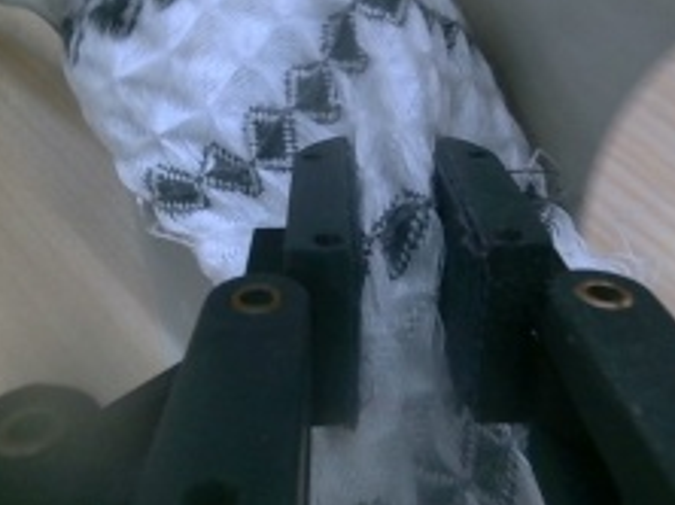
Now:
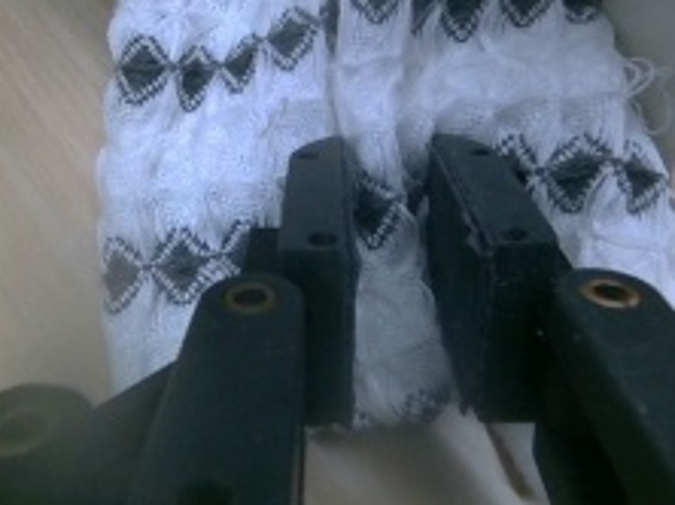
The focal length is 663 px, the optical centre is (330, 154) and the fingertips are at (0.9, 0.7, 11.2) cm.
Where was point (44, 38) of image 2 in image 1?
[64, 194]
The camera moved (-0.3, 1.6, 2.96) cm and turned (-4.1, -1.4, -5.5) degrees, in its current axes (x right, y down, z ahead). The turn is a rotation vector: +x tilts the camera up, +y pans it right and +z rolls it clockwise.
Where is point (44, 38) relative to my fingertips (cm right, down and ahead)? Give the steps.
Match in image 1: (64, 194)
Lens distortion: small
With the camera's turn undone = (64, 194) rotated by (4.1, 1.4, 5.5) degrees = (82, 122)
Disparity in y = 122 - 38 = 84 px
Pixels from centre = 122 - 154 = -32 px
Depth = (focal length * move down - pixels from centre * move ahead) / disparity = (663 * 1.6 - (-32) * 2.96) / 84 = (1060.8 - (-94.72)) / 84 = 1155.52 / 84 = 13.8 cm
Right of the camera = (x - centre x) * depth / focal length = (44 - 330) * 13.8 / 663 = -6.0 cm
Down from the camera = (y - centre y) * depth / focal length = (38 - 154) * 13.8 / 663 = -2.4 cm
Offset = (right, down, depth) - fingertips = (-6.0, -2.4, 13.8) - (0.9, 0.7, 11.2) = (-6.9, -3.1, 2.6) cm
Between the fingers? no
